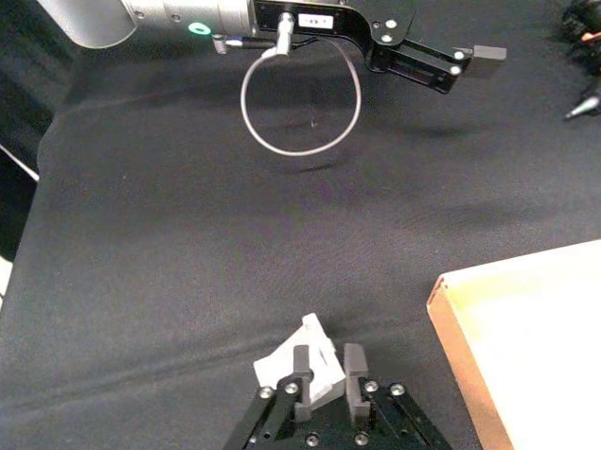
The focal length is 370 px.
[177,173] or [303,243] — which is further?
[177,173]

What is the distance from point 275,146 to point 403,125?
109 mm

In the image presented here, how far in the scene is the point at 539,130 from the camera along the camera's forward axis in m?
0.303

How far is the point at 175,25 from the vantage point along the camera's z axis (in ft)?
0.759

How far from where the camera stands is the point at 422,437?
0.114 meters

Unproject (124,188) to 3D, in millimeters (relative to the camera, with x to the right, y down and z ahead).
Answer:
(-139, -29, 292)

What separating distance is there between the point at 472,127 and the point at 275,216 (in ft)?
0.599

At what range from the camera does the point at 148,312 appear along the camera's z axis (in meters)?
0.233

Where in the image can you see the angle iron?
[286, 365]

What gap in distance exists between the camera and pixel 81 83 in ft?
1.228

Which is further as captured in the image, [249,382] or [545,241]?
[545,241]

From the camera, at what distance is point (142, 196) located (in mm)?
286

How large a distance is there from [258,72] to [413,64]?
196 mm

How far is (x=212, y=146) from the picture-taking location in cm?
31.3

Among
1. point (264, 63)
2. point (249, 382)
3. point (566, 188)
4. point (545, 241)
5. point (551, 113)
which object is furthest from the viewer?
point (264, 63)

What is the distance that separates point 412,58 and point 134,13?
0.551ft

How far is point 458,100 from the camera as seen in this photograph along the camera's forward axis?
12.92 inches

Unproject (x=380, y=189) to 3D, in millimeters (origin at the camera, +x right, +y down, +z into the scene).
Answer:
(59, -26, 277)
